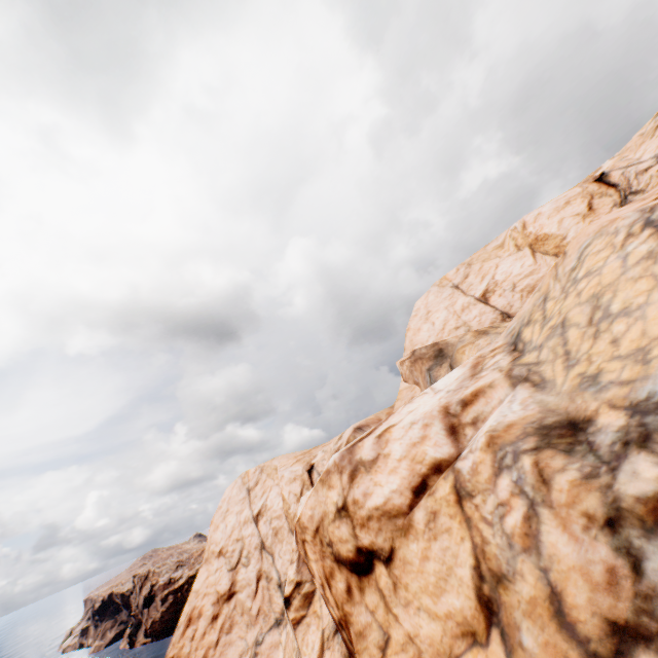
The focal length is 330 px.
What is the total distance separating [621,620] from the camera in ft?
21.0

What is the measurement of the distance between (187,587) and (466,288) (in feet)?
308

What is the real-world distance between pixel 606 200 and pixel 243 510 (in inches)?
2021

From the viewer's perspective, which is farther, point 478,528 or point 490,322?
point 490,322

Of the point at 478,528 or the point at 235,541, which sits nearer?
the point at 478,528

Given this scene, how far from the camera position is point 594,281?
33.7ft

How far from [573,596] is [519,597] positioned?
1.54 meters

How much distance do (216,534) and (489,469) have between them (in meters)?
48.1

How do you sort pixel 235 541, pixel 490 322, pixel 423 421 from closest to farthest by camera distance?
pixel 423 421
pixel 490 322
pixel 235 541

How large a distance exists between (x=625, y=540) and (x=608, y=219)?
10.4m

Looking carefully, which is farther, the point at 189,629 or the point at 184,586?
the point at 184,586

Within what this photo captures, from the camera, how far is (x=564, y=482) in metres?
7.77

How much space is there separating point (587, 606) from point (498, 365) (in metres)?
7.41

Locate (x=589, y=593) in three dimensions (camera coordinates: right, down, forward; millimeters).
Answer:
(5422, 5507, 6844)

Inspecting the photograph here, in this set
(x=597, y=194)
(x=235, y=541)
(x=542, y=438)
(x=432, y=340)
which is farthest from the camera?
(x=235, y=541)

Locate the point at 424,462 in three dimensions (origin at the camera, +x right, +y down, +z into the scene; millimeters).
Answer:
(3471, 4859, 12008)

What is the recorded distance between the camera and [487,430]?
388 inches

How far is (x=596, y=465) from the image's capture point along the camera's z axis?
25.2 ft

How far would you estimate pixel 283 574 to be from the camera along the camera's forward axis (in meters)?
35.6

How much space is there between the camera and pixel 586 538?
7.19 meters

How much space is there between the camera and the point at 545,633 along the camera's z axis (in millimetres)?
7211

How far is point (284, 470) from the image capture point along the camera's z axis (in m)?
39.2

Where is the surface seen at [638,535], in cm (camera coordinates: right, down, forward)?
(619, 411, 657)
